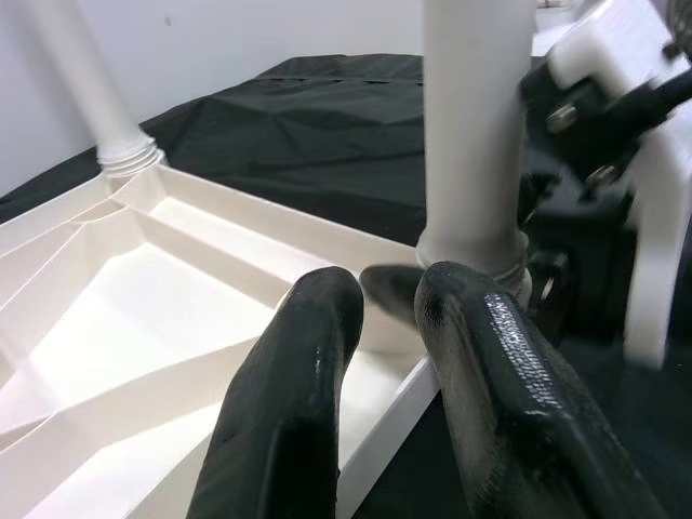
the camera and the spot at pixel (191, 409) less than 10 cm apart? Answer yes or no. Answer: No.
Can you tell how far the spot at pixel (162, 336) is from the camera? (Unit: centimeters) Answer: Approximately 24.8 cm.
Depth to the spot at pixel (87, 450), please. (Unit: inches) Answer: Roughly 7.5 in from the viewpoint.
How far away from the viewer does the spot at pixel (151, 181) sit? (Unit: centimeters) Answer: Around 35.5 cm.
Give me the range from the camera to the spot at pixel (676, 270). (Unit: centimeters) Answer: Roughly 13.0 cm from the viewpoint.
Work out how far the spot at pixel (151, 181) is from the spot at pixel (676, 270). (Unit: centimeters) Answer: Best guess: 34.7 cm.
